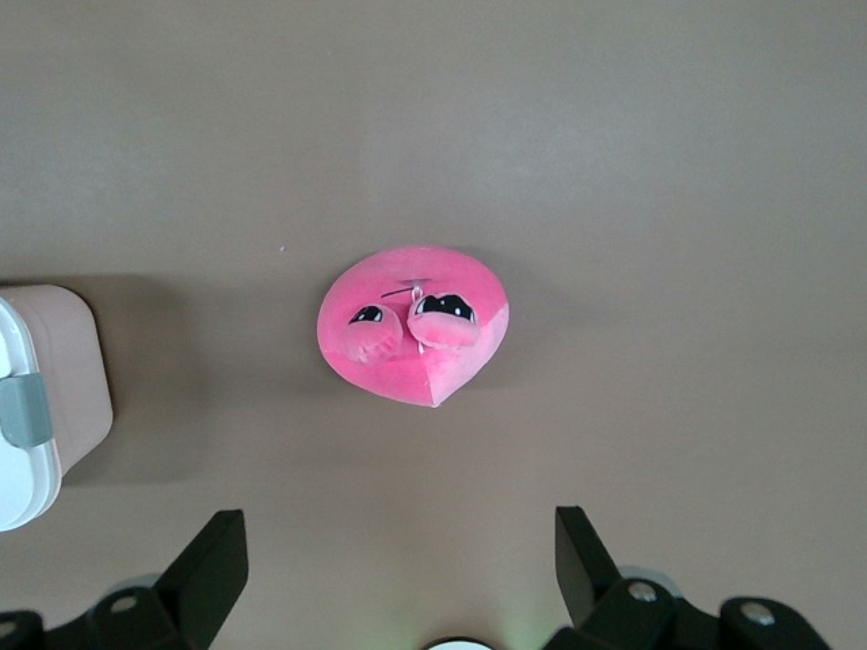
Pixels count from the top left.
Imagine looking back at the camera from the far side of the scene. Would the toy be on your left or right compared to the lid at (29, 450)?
left
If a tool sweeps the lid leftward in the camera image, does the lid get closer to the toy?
no
